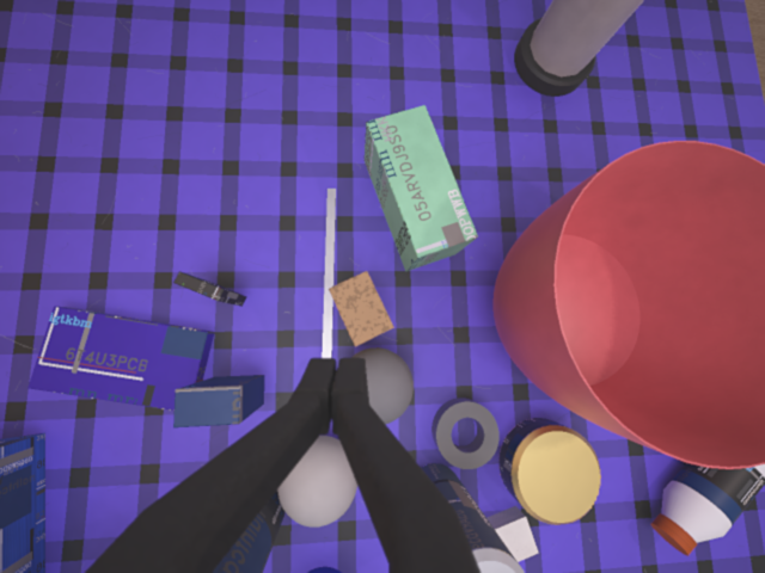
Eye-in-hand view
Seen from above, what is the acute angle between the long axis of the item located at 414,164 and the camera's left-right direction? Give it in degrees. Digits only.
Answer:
70
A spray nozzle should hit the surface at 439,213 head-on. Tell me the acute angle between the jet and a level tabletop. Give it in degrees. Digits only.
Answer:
90
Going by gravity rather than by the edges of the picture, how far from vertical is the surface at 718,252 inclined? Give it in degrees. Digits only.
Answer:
7
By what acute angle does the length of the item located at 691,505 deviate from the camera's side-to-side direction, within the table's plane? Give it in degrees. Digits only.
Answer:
41
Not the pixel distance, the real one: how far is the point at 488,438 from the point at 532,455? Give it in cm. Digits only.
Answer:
4
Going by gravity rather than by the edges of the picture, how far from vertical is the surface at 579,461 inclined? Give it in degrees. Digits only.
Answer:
90
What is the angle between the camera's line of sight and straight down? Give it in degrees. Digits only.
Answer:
9
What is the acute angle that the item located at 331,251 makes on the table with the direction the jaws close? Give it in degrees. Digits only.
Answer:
90
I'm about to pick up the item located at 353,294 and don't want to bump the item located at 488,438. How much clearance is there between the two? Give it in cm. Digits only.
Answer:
10
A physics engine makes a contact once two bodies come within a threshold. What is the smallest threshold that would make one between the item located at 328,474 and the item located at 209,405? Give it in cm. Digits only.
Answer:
5
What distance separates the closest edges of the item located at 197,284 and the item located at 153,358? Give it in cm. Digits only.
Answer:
3
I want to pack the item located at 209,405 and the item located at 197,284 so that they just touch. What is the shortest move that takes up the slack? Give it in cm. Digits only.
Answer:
7
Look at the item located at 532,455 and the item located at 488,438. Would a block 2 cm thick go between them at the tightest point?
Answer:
no
